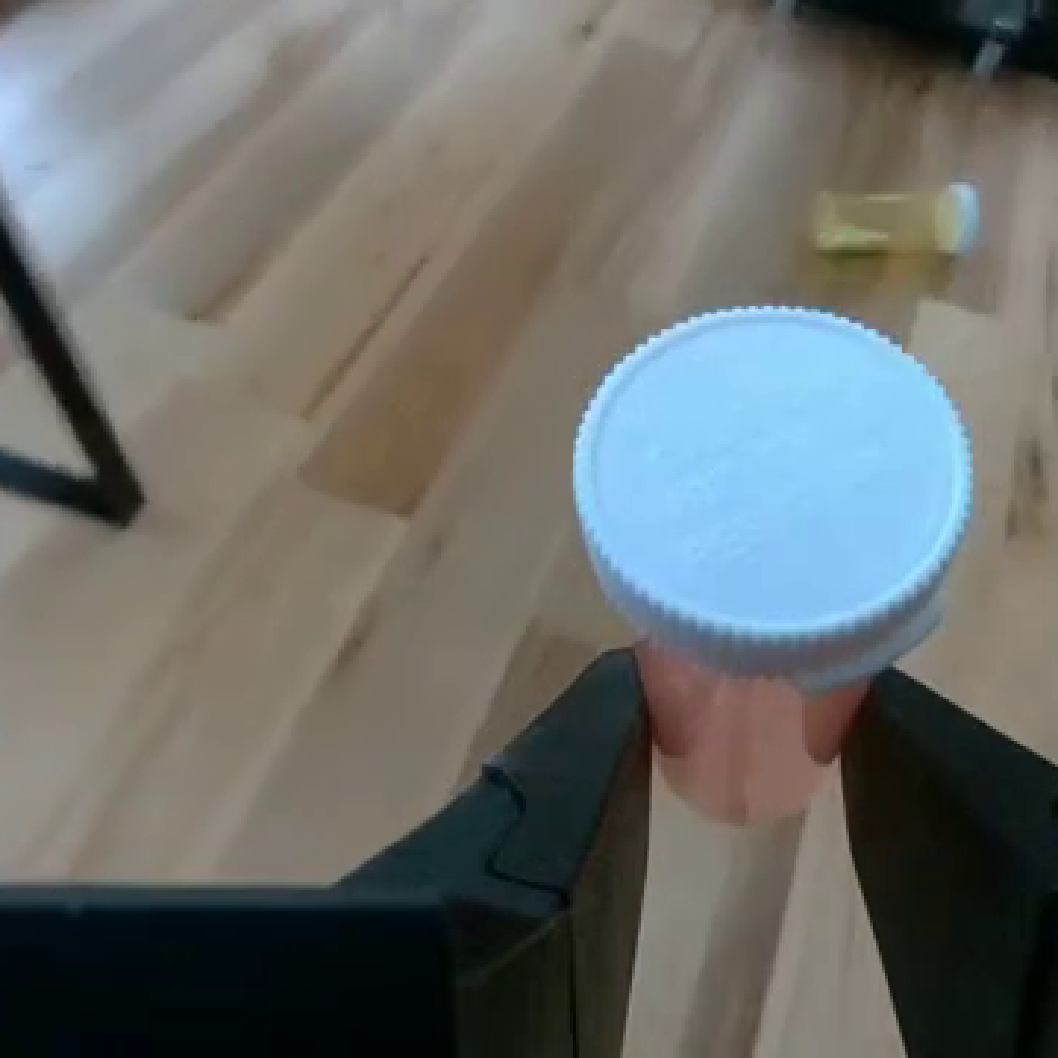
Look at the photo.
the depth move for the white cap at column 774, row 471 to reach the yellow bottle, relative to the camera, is farther
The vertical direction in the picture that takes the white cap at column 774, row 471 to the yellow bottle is up.
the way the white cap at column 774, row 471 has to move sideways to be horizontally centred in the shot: left.
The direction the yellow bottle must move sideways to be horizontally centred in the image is left.
